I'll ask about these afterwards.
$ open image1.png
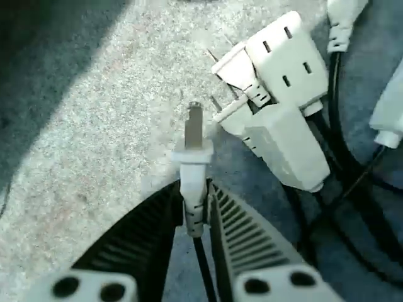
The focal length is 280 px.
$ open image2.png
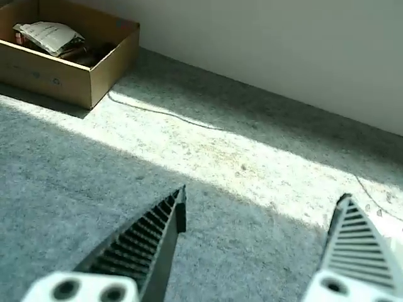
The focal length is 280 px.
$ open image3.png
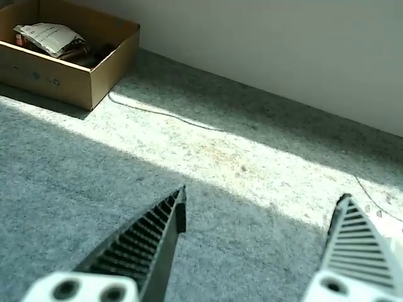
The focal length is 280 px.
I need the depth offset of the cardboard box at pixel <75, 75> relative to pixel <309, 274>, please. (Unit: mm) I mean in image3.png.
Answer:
57 millimetres
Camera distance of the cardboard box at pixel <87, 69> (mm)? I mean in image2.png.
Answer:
288 millimetres
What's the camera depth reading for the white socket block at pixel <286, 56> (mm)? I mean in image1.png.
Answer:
146 millimetres
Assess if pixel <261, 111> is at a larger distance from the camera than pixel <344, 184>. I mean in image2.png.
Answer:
yes
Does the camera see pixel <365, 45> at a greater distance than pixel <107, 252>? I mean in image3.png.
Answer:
yes
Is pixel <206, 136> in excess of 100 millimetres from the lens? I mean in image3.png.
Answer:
yes
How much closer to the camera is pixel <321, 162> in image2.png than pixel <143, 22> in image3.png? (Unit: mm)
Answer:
79 millimetres
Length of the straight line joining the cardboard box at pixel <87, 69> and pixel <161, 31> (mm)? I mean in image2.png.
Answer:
184 millimetres
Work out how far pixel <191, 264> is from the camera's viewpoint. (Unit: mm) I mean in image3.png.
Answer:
219 millimetres
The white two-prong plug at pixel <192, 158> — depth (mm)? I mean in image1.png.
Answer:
109 millimetres
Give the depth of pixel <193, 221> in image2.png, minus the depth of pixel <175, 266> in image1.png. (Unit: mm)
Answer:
40 millimetres
